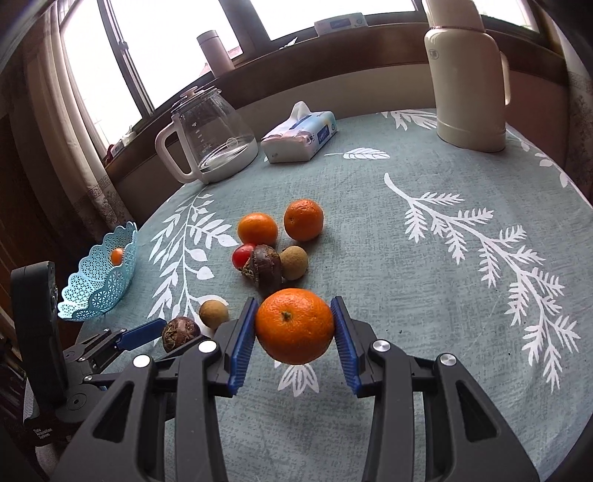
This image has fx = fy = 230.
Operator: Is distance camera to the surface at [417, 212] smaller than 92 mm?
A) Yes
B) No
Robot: B)
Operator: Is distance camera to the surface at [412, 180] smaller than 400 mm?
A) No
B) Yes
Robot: B)
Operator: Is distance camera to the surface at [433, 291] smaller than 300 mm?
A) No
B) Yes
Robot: B)
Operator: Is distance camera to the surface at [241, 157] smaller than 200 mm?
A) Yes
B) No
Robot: B)
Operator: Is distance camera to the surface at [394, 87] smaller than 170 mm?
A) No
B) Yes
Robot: A)
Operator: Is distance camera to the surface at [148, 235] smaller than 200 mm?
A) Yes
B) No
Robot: B)
